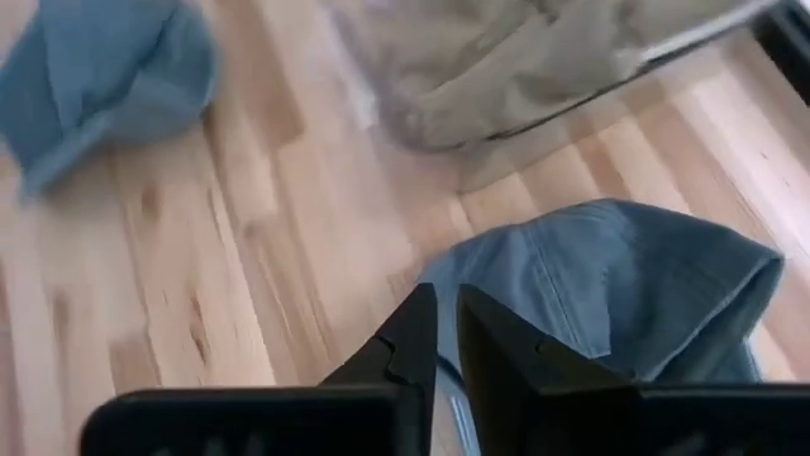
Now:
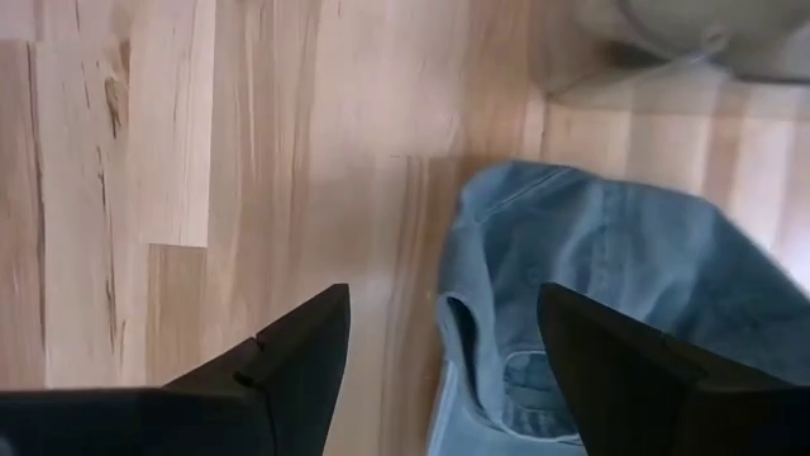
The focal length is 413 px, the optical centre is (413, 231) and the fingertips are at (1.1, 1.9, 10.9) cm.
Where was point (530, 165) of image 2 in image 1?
[467, 242]
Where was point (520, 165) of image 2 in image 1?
[460, 245]
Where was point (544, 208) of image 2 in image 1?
[489, 264]
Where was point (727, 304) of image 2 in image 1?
[672, 259]
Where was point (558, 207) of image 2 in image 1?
[496, 258]
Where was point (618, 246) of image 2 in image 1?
[551, 262]
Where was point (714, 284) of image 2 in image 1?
[651, 250]
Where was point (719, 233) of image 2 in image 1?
[627, 216]
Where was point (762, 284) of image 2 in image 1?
[691, 233]
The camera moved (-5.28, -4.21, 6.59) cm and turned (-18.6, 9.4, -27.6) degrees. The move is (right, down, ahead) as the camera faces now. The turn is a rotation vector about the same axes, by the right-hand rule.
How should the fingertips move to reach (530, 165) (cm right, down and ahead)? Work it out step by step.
In image 1: (467, 242)
Lens distortion: small
Corrected for the turn = (467, 242) rotated by (18.6, -9.4, 27.6) degrees = (423, 118)
Parallax in x = 423 − 530 = -107 px
Pixels from centre = 423 − 413 = 10 px
Depth = (focal length × move right − pixels from centre × move ahead) / parallax = (413 × (-5.28) − 10 × 6.59) / (-107) = (-2180.64 − 65.9) / (-107) = -2246.54 / (-107) = 21.0 cm
Right of the camera = (x − centre x) × depth / focal length = (530 − 413) × 21.0 / 413 = 5.9 cm
Down from the camera = (y − centre y) × depth / focal length = (165 − 231) × 21.0 / 413 = -3.4 cm
Offset = (right, down, depth) − fingertips = (5.9, -3.4, 21.0) − (1.1, 1.9, 10.9) = (4.8, -5.3, 10.1) cm
If I closed now, would that point be between the fingertips? no
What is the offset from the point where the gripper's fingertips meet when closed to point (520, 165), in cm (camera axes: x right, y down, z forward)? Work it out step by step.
In image 1: (460, 245)
Lens distortion: small
Corrected for the turn = (460, 245) rotated by (18.6, -9.4, 27.6) degrees = (415, 118)
Parallax in x = 415 − 520 = -105 px
Pixels from centre = 415 − 413 = 2 px
Depth = (focal length × move right − pixels from centre × move ahead) / parallax = (413 × (-5.28) − 2 × 6.59) / (-105) = (-2180.64 − 13.18) / (-105) = -2193.82 / (-105) = 20.9 cm
Right of the camera = (x − centre x) × depth / focal length = (520 − 413) × 20.9 / 413 = 5.4 cm
Down from the camera = (y − centre y) × depth / focal length = (165 − 231) × 20.9 / 413 = -3.3 cm
Offset = (right, down, depth) − fingertips = (5.4, -3.3, 20.9) − (1.1, 1.9, 10.9) = (4.3, -5.2, 10.0) cm
If I closed now, would that point be between the fingertips? no
